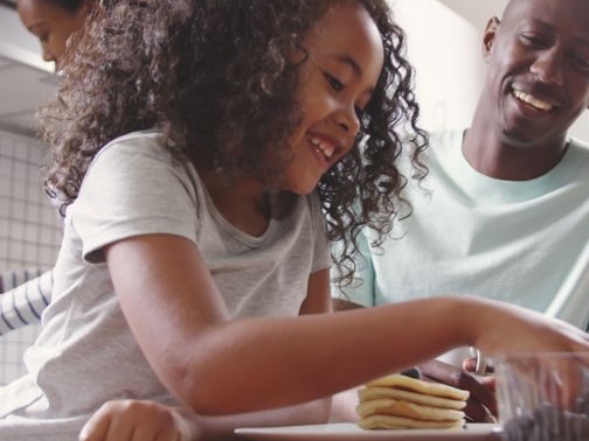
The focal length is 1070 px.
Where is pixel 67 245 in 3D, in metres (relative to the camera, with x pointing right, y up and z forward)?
(-0.22, -0.02, 1.05)

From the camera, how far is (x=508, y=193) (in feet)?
5.91

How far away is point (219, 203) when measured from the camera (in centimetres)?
116

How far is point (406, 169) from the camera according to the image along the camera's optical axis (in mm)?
1829

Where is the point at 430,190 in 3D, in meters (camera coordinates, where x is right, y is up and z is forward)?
(0.23, 0.05, 1.80)

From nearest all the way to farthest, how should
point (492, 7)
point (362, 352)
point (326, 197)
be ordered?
point (362, 352)
point (326, 197)
point (492, 7)

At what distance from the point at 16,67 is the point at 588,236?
1.35 meters

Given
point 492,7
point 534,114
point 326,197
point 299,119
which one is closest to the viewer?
point 299,119

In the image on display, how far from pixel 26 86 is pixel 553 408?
2112 mm

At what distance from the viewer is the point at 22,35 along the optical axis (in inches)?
95.0

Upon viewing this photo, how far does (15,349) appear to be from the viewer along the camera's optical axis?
2.98 meters

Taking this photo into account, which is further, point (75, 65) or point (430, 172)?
point (430, 172)

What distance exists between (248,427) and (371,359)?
10.2 inches

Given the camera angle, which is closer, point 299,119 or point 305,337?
point 305,337

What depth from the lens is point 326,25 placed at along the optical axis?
1149mm

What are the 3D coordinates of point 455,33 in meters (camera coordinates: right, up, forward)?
(0.62, 0.72, 4.10)

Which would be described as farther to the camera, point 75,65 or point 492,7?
point 492,7

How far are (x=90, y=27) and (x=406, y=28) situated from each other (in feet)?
7.72

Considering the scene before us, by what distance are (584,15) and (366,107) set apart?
555 mm

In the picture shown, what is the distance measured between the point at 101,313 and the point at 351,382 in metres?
0.32

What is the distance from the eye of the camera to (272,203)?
1221 mm

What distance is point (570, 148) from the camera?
1.85m

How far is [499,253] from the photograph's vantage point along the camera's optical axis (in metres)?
1.75
